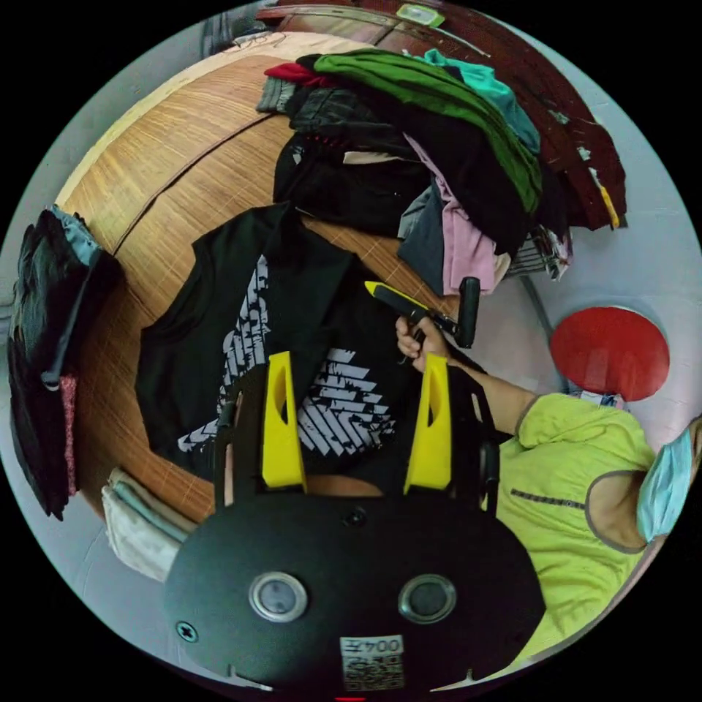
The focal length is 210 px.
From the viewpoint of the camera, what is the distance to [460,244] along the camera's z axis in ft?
1.423

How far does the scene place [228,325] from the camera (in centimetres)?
37.4

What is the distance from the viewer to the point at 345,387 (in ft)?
1.475

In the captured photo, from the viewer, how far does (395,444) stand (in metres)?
0.504

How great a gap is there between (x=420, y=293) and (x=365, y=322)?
6.40 inches

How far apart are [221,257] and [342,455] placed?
0.519 m

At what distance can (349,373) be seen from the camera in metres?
0.446

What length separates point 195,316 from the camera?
35.2cm

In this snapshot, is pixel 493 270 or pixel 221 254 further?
pixel 493 270

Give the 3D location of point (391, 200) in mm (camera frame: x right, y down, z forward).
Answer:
(94, -381, 411)

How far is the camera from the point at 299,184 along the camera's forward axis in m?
0.336

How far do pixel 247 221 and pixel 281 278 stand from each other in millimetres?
159

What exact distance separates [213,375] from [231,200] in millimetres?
396

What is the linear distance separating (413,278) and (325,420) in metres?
0.391

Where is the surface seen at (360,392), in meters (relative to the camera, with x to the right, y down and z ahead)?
(0.017, 0.078, 0.458)

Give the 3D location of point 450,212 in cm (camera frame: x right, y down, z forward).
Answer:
(24.5, -36.2, 40.6)

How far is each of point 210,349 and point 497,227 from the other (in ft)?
2.535

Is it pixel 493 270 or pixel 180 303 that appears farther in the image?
pixel 493 270

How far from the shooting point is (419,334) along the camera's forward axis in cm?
41.4

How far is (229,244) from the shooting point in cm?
34.8
